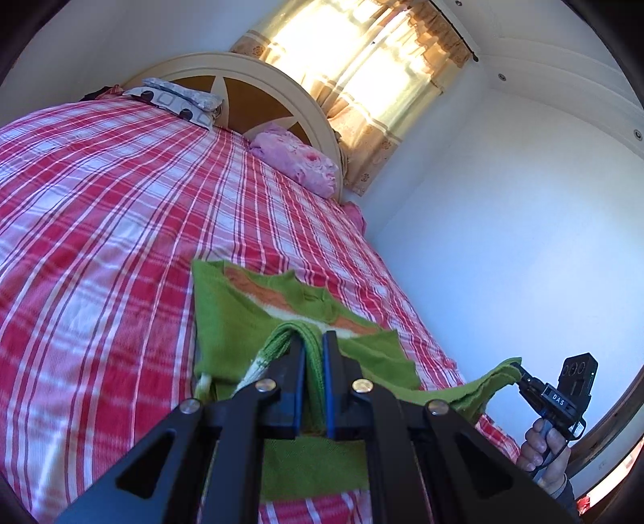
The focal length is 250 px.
* **which nearer the surface at [183, 348] or the surface at [500, 176]:** The surface at [183, 348].
* **which nearer the surface at [186, 379] or the surface at [484, 364]:** The surface at [186, 379].
* **which nearer the surface at [464, 172] or the surface at [448, 364]:** The surface at [448, 364].
* **measured depth of the surface at [488, 164]:** 53.7 in.
* **distance between the surface at [484, 364] and the surface at [488, 164]:** 54.8 in.
